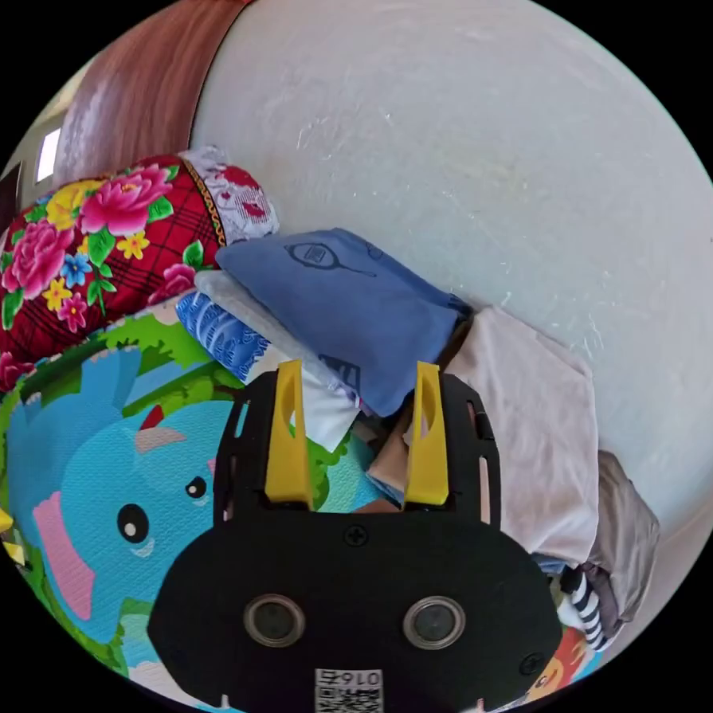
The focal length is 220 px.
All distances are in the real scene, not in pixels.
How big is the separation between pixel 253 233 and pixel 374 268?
328 mm

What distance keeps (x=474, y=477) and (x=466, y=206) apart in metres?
0.412

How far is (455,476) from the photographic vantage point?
0.200 feet

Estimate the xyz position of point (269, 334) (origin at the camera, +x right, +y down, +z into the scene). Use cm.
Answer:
(-10.3, -2.7, 25.3)

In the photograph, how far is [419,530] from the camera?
43 millimetres

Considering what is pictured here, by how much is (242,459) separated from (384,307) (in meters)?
0.263

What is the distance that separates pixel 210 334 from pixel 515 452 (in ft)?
1.229

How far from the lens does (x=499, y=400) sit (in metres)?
0.203

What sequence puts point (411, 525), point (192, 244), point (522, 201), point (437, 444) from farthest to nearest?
point (192, 244)
point (522, 201)
point (437, 444)
point (411, 525)

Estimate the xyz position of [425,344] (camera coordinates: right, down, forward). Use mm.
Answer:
(84, -15, 265)

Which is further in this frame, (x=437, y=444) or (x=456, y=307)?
(x=456, y=307)

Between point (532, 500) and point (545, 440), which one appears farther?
point (545, 440)

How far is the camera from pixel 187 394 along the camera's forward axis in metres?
0.240

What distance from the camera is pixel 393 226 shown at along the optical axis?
1.287 ft

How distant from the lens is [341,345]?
0.801ft

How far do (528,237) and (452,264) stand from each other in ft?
0.475

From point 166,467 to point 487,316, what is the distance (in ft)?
1.476

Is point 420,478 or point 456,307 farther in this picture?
point 456,307

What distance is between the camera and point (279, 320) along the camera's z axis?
0.850 feet

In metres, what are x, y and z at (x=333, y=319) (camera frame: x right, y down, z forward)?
(-0.027, -0.043, 0.261)

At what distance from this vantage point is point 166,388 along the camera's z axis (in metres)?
0.233

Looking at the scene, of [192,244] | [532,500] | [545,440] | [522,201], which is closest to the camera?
[532,500]

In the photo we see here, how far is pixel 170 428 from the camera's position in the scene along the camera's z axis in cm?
20.0
